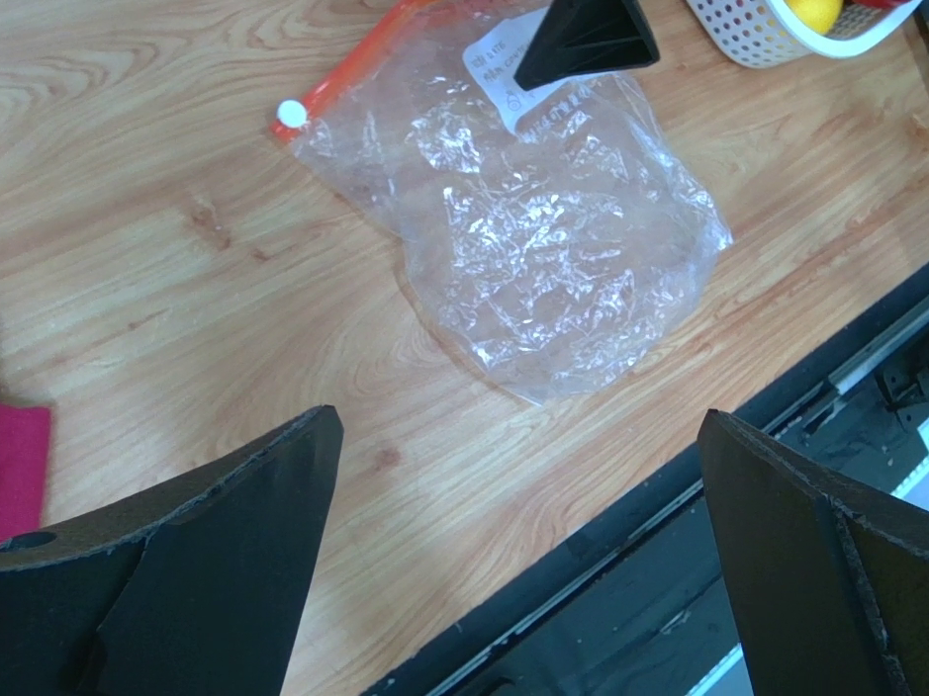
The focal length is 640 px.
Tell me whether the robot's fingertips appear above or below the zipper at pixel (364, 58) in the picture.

Below.

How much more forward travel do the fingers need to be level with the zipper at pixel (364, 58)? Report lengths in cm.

31.3cm.

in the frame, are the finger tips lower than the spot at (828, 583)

No.

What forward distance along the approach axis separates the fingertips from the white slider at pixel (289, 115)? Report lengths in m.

0.262m.

